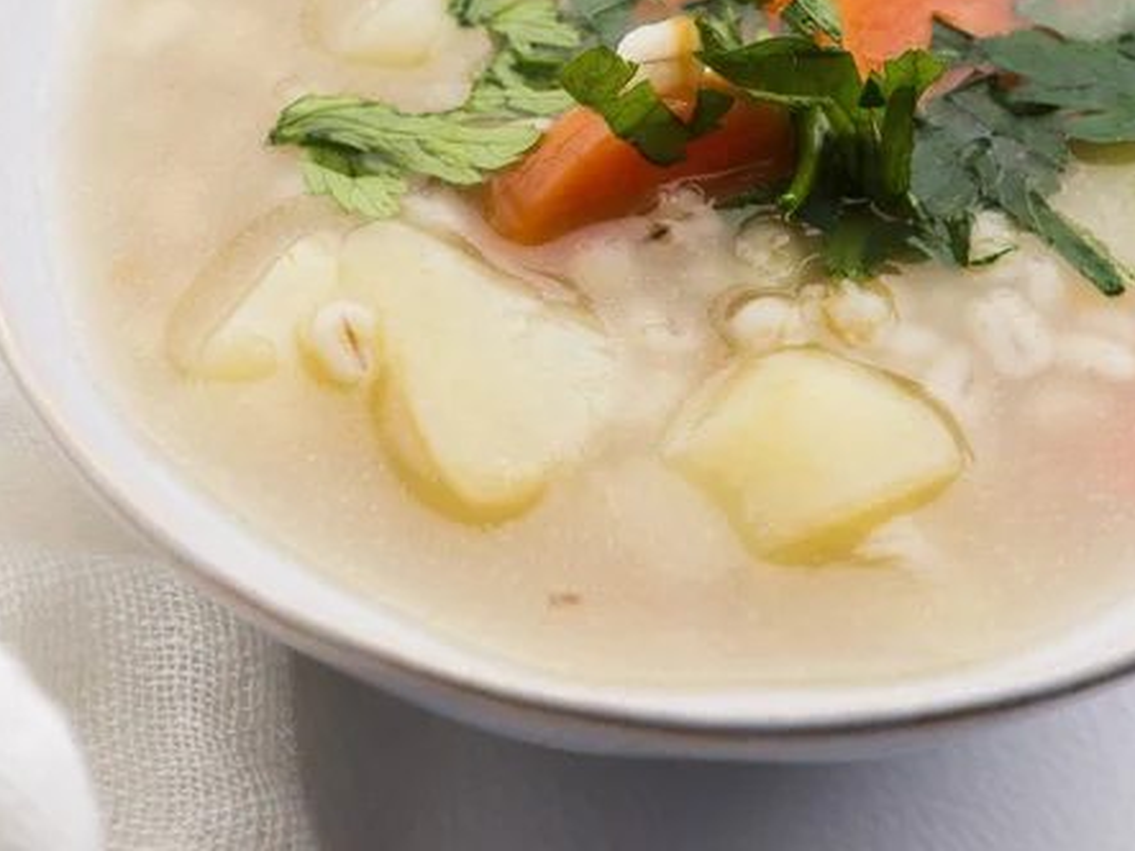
1. What's the depth of the carrot slice seen at (623, 175) in this frame? Reply in plain English.
The carrot slice seen at (623, 175) sits 24.5 centimeters from the camera.
2. Give me the range from the camera to point (1026, 636). Reply in plain English.
Relative to the camera, point (1026, 636) sits at a depth of 22.1 centimeters.
3. Compute the depth of the potato chunk seen at (475, 372) in camera coordinates. Reply in plain English.
The estimated depth of the potato chunk seen at (475, 372) from the camera is 23.1 centimeters.
4. how far away is point (1126, 249) from the camera in this shot
Reply in plain English.
From the viewpoint of this photo, point (1126, 249) is 24.8 centimeters away.
